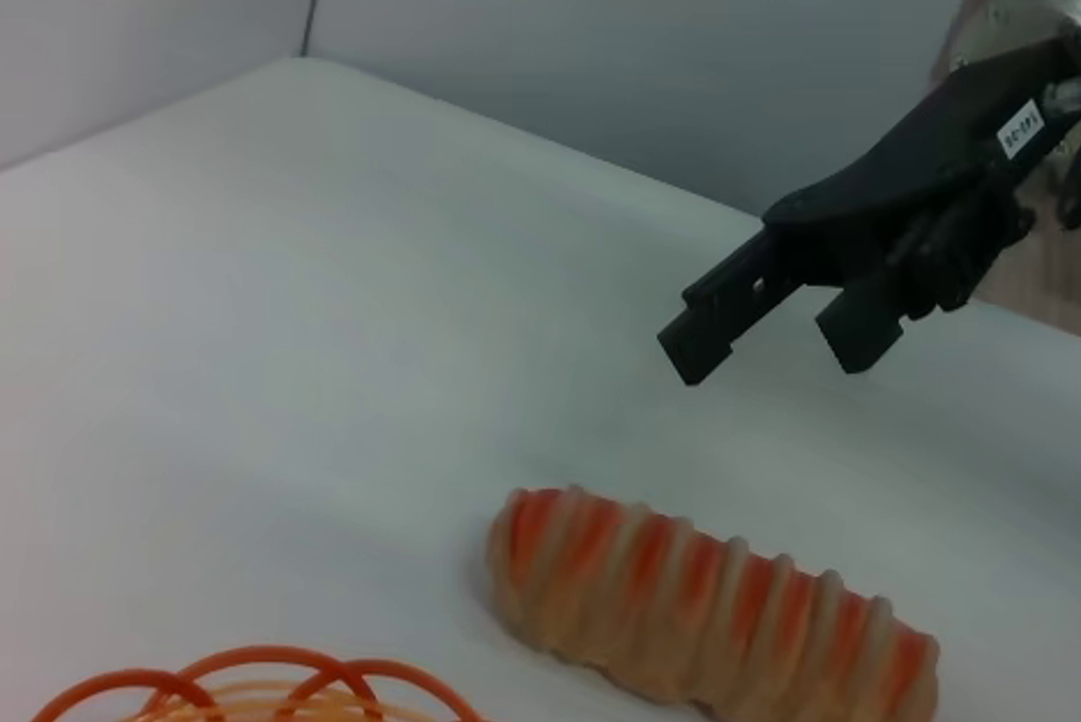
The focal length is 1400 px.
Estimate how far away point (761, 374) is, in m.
0.618
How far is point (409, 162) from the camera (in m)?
0.716
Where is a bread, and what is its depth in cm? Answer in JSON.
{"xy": [713, 623], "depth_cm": 40.1}
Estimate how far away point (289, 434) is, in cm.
47.6
